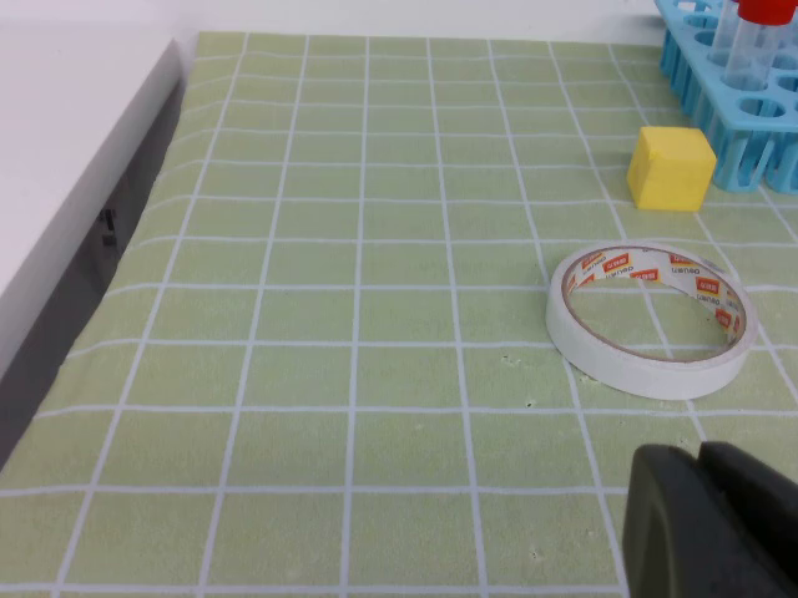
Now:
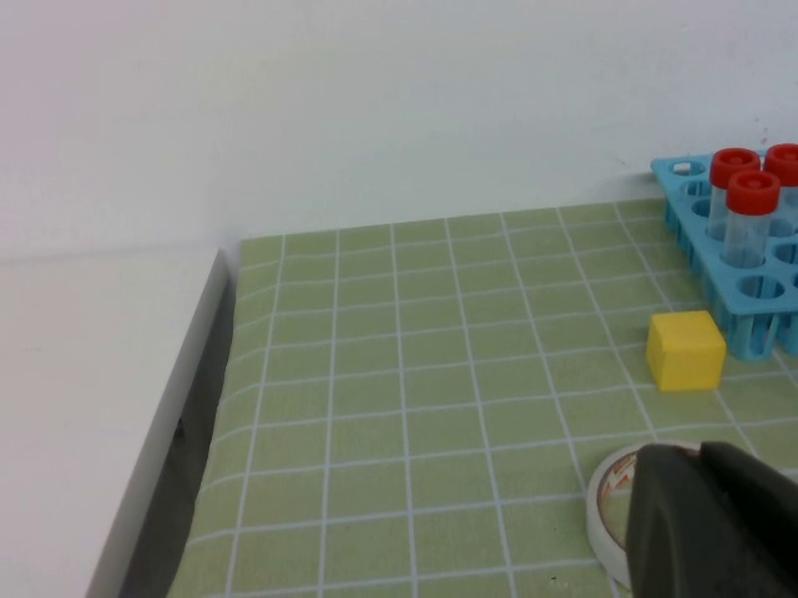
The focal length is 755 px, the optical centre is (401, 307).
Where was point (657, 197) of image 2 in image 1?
[655, 44]
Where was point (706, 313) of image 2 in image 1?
[699, 131]
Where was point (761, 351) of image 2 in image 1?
[746, 184]
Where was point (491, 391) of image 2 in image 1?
[458, 193]
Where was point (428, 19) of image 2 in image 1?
out of view
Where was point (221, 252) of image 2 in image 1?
[175, 43]
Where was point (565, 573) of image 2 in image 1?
[518, 353]
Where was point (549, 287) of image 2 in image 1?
[531, 109]
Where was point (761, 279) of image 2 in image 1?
[761, 102]
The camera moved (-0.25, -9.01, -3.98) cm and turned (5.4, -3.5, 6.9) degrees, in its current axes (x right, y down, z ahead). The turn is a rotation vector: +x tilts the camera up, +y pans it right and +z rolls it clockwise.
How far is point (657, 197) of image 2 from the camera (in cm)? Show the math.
In image 1: (655, 44)
Lens distortion: small
Without the rotation = (655, 44) rotated by (-5.4, 3.5, -6.9) degrees = (670, 86)
Shift in y = 86 − 197 = -111 px
Pixels from centre = 86 − 307 = -221 px
Depth = (focal length × move down − pixels from centre × move ahead) / shift = (755 × (-9.01) − (-221) × (-3.98)) / (-111) = (-6802.55 − 879.58) / (-111) = -7682.13 / (-111) = 69.2 cm
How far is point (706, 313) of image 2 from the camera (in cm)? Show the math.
In image 1: (699, 131)
Lens distortion: small
Without the rotation = (699, 131) rotated by (-5.4, 3.5, -6.9) degrees = (728, 164)
Shift in y = 164 − 313 = -149 px
Pixels from centre = 164 − 307 = -143 px
Depth = (focal length × move down − pixels from centre × move ahead) / shift = (755 × (-9.01) − (-143) × (-3.98)) / (-149) = (-6802.55 − 569.14) / (-149) = -7371.69 / (-149) = 49.5 cm
